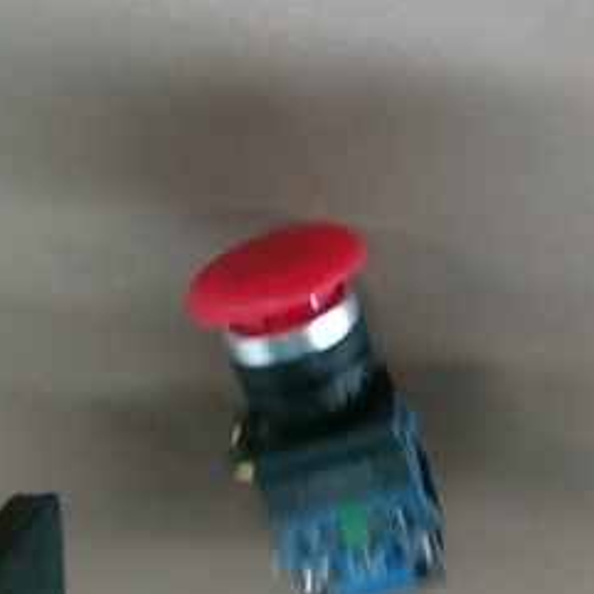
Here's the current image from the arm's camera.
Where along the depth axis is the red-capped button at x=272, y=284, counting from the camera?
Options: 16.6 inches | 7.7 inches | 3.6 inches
7.7 inches
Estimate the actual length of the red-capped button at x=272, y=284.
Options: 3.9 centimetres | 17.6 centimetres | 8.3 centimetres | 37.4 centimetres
3.9 centimetres
